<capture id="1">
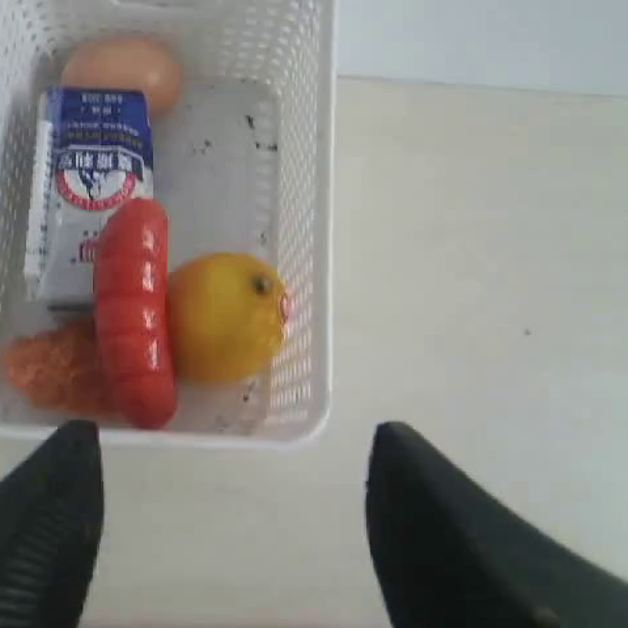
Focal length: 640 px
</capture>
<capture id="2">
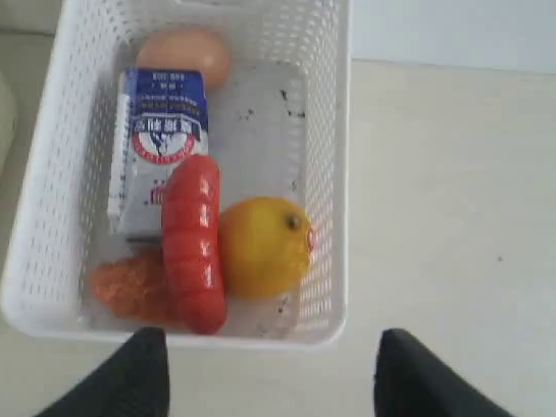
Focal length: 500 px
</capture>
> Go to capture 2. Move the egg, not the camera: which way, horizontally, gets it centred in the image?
right
